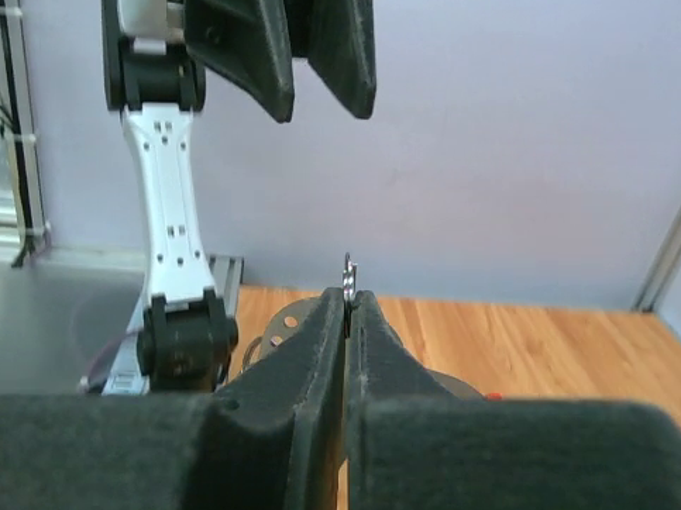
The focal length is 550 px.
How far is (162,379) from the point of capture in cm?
53.0

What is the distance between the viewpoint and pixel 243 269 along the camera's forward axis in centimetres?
88.5

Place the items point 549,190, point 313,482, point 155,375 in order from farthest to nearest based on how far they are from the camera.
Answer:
point 549,190
point 155,375
point 313,482

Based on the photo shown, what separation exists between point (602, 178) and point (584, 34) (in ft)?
0.77

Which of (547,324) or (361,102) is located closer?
(361,102)

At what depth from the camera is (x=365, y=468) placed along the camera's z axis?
0.03 m

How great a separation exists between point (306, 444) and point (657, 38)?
0.88 metres

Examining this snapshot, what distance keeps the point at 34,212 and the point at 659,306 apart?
3.381ft

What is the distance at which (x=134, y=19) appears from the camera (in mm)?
484

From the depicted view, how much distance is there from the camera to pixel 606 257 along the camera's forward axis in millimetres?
931

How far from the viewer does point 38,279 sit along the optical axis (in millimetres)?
768

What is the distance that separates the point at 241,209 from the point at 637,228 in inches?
26.06

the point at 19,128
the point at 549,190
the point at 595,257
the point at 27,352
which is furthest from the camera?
the point at 595,257

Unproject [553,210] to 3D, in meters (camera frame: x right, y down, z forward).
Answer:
(0.349, -0.073, 0.875)

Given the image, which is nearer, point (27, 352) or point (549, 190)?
point (27, 352)

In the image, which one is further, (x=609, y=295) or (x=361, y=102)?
(x=609, y=295)

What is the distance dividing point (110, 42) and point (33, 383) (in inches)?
14.58

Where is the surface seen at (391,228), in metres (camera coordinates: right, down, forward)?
(0.082, -0.042, 0.871)

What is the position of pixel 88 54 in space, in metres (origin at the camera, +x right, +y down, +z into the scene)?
(-0.316, -0.252, 0.693)

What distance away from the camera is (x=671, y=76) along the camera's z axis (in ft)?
2.52

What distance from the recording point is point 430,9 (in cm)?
70.0

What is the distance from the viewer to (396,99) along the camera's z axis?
762 millimetres

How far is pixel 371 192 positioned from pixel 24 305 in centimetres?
48.9
